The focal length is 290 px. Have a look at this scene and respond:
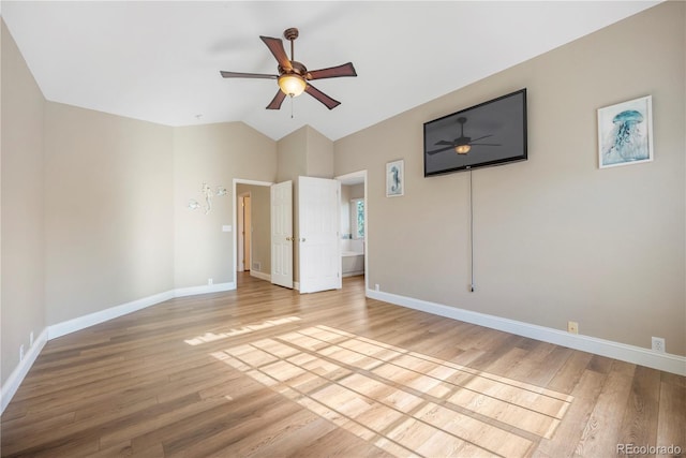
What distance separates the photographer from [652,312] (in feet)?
7.91

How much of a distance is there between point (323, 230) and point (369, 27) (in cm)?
340

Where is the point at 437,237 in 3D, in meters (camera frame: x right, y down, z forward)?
(1.31, 0.12, 3.96)

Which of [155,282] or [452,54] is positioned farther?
[155,282]

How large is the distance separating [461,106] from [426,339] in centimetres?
290

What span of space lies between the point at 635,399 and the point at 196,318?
4.44 metres

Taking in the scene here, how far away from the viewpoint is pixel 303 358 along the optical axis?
8.75 ft

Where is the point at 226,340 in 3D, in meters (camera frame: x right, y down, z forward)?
(-1.27, 1.21, 3.12)

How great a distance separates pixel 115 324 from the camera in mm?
3664

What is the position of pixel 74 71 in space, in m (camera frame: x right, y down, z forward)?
(-2.75, -1.62, 2.94)

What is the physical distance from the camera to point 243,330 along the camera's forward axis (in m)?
3.41

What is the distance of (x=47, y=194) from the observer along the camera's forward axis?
3281 millimetres

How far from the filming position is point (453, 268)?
3783 mm

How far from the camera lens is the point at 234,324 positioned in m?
3.64

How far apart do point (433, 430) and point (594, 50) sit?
352 cm

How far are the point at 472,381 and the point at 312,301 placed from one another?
9.54 feet

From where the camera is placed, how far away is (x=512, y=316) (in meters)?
3.24

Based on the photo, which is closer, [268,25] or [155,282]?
[268,25]

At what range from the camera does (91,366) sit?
255 centimetres

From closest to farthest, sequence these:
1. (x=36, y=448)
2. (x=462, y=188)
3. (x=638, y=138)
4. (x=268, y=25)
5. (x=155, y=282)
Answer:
(x=36, y=448), (x=638, y=138), (x=268, y=25), (x=462, y=188), (x=155, y=282)

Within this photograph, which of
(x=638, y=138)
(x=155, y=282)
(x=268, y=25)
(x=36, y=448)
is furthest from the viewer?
(x=155, y=282)

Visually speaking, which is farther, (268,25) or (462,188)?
(462,188)

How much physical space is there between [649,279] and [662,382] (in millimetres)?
792
